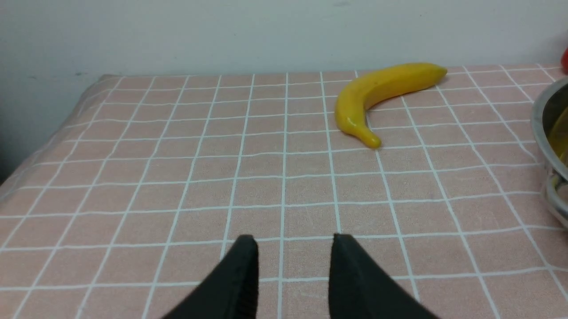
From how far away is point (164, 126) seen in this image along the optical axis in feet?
1.496

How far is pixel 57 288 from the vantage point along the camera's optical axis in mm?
296

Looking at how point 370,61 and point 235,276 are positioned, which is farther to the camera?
point 370,61

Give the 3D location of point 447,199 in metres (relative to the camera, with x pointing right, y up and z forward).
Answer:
(0.136, -0.030, 0.339)

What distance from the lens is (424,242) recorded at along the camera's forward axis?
307mm

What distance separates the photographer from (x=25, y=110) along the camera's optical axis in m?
0.626

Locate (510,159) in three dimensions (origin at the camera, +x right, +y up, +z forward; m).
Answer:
(0.208, 0.005, 0.373)

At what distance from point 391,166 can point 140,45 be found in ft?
1.230

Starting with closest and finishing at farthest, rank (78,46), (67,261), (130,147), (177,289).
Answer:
(177,289), (67,261), (130,147), (78,46)

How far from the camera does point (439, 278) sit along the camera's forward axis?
0.923 feet

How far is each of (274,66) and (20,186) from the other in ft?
1.081

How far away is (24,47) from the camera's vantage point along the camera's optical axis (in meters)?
0.554

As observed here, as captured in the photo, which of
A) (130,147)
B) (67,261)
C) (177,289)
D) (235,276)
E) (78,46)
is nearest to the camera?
(235,276)

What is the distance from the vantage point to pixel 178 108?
0.486 metres

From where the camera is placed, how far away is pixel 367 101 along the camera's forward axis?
0.439 meters

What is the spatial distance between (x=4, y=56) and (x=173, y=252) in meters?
0.455

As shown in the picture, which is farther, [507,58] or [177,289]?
[507,58]

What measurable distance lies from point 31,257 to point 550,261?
0.392 metres

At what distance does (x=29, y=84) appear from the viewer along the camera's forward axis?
1.946 feet

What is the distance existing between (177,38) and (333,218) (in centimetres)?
34.5

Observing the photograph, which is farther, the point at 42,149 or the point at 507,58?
the point at 507,58

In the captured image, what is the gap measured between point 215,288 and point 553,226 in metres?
0.316

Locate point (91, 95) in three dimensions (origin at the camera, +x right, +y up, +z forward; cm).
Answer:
(-25.7, 9.1, 53.2)
